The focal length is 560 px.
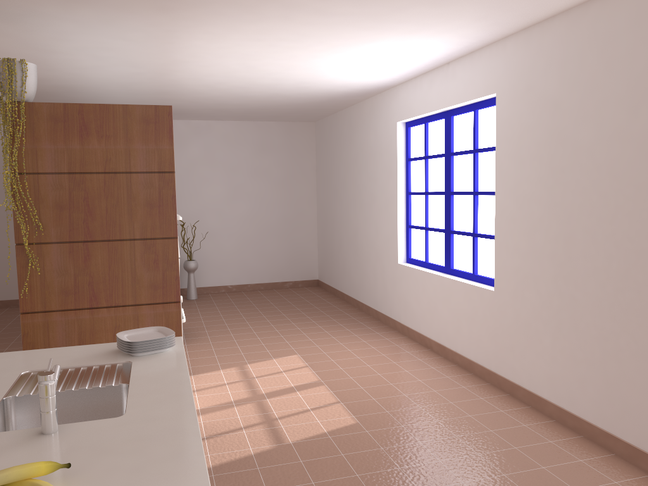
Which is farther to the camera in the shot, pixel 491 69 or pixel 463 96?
pixel 463 96

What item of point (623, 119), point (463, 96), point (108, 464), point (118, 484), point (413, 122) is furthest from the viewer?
point (413, 122)

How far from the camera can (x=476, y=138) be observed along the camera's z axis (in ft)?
14.7

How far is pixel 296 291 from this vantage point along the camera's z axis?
825 centimetres

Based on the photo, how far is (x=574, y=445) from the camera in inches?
126

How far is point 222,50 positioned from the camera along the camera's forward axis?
13.4ft

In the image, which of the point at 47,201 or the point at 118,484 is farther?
the point at 47,201

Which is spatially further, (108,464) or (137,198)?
(137,198)

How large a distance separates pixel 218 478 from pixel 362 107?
185 inches

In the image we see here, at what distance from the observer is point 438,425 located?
3498mm

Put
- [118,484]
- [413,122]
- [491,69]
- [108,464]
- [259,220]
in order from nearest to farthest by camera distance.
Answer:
[118,484], [108,464], [491,69], [413,122], [259,220]

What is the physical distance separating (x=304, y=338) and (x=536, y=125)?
3074 millimetres

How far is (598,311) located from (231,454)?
2227 millimetres

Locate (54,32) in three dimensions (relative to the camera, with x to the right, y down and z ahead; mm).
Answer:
(-1700, -1328, 3543)

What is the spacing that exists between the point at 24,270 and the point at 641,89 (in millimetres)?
3466

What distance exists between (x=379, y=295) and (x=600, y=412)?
3.28 meters

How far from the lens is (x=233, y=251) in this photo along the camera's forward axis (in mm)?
8284

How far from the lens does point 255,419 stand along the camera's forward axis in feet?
12.0

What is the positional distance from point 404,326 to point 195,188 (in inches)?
154

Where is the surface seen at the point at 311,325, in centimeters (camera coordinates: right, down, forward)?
(-14, 90, 615)

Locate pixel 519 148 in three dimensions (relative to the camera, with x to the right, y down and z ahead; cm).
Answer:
(132, -64, 379)

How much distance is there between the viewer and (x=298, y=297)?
25.5 feet

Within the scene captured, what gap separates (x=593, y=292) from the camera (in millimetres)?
3199
